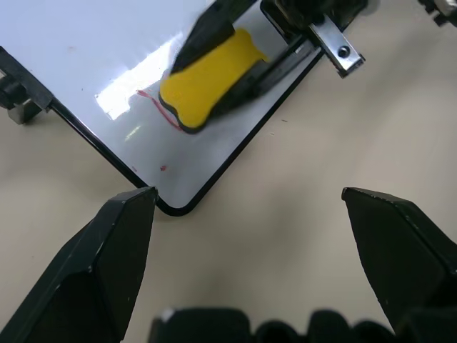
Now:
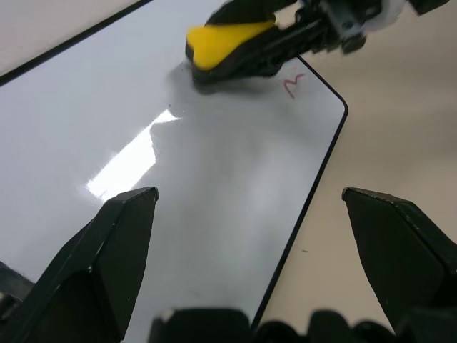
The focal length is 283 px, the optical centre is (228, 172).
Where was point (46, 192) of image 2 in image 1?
[42, 10]
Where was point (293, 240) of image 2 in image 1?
[272, 117]
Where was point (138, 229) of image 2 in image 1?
on the gripper
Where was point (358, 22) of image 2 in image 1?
moved
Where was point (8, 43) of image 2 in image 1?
out of view
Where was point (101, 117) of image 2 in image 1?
out of view
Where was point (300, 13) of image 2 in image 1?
moved
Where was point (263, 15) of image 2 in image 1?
moved
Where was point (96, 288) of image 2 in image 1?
on the gripper
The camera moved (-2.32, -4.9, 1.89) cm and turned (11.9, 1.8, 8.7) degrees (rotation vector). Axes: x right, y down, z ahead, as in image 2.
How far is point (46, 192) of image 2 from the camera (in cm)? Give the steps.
Same point in image 1: (42, 10)
Lens distortion: small
With the camera's turn undone = (42, 10) rotated by (-11.9, -1.8, -8.7) degrees = (28, 106)
Disparity in y = 106 − 192 = -86 px
Pixels from centre = 106 − 172 = -66 px
Depth = (focal length × move down − pixels from centre × move ahead) ÷ disparity = (283 × (-4.9) − (-66) × 1.89) ÷ (-86) = (-1386.7 − (-124.74)) ÷ (-86) = -1261.96 ÷ (-86) = 14.7 cm
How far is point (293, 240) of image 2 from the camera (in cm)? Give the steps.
Same point in image 1: (272, 117)
Lens distortion: small
With the camera's turn undone = (272, 117) rotated by (-11.9, -1.8, -8.7) degrees = (258, 171)
Disparity in y = 171 − 240 = -69 px
Pixels from centre = 171 − 172 = -1 px
Depth = (focal length × move down − pixels from centre × move ahead) ÷ disparity = (283 × (-4.9) − (-1) × 1.89) ÷ (-69) = (-1386.7 − (-1.89)) ÷ (-69) = -1384.81 ÷ (-69) = 20.1 cm
